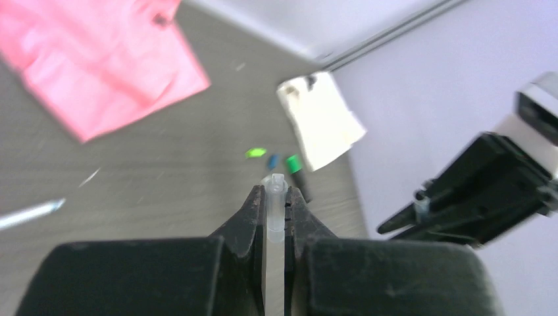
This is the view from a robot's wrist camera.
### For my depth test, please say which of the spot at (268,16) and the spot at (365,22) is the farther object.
I think the spot at (365,22).

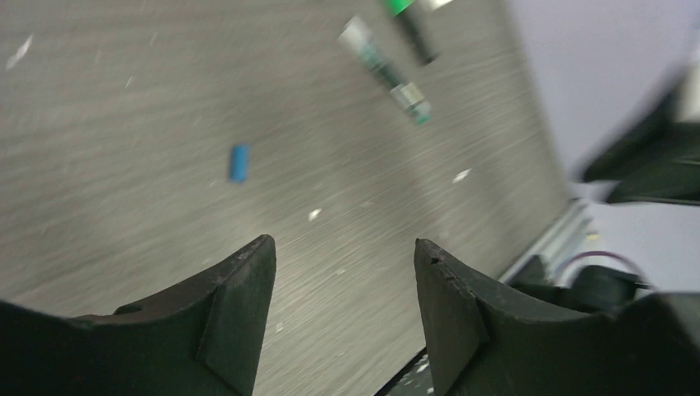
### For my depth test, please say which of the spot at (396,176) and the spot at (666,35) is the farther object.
I think the spot at (666,35).

